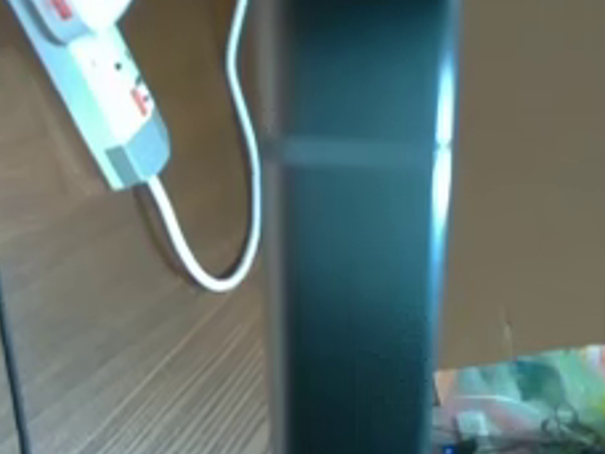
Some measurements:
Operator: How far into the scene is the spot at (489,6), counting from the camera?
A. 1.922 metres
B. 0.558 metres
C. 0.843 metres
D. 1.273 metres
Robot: C. 0.843 metres
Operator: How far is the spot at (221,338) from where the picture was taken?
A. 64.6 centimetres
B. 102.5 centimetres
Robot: A. 64.6 centimetres
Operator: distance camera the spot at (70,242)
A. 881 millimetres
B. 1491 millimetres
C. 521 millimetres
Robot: C. 521 millimetres
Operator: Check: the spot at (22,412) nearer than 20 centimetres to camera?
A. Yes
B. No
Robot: B. No
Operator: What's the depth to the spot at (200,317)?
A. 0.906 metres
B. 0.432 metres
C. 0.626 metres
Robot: C. 0.626 metres
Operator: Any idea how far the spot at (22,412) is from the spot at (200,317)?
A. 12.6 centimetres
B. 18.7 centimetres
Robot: B. 18.7 centimetres
